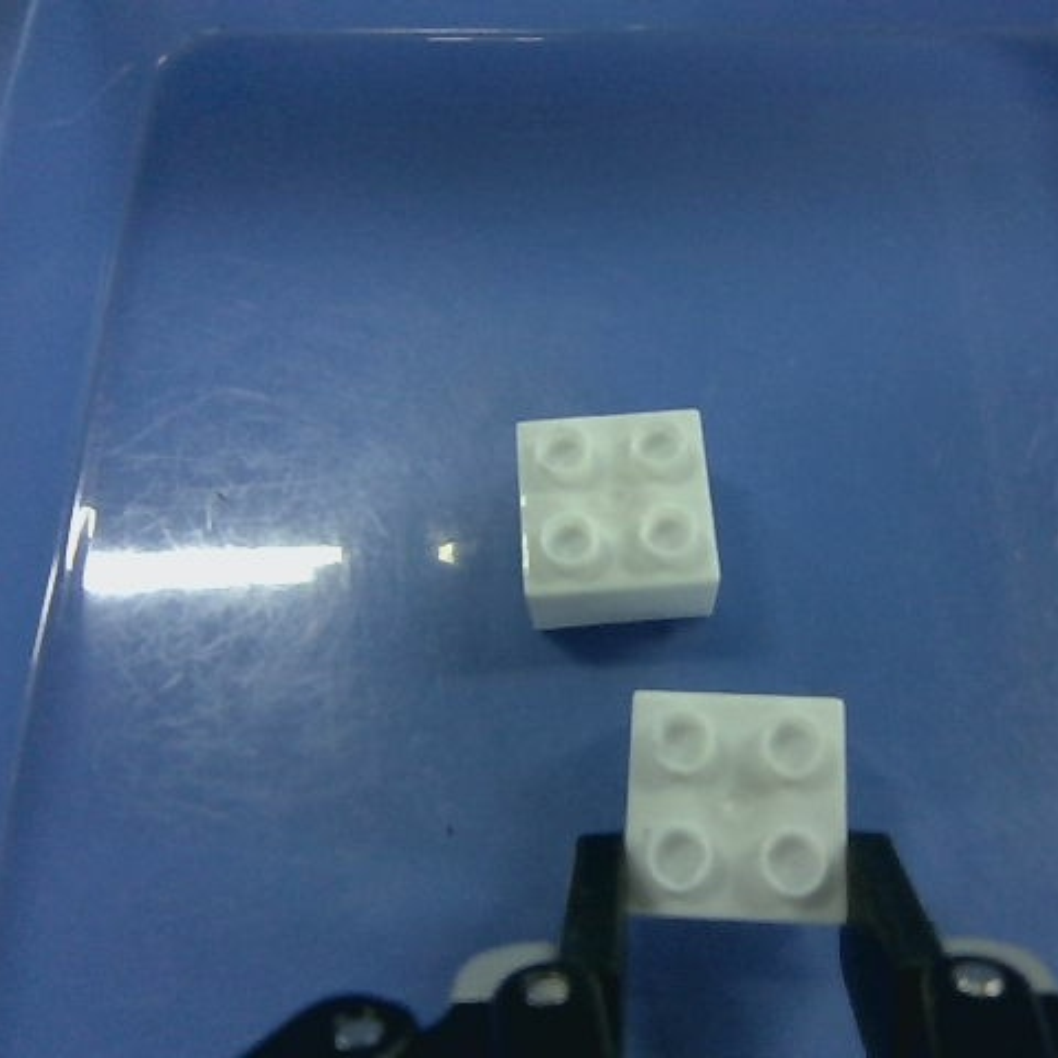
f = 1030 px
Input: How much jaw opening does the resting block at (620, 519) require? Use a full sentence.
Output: The physical width of the resting block at (620, 519) comes out to 31 mm.
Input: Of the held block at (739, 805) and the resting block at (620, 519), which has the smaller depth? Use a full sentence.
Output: From the camera's viewpoint, the closer of the held block at (739, 805) and the resting block at (620, 519) is the held block.
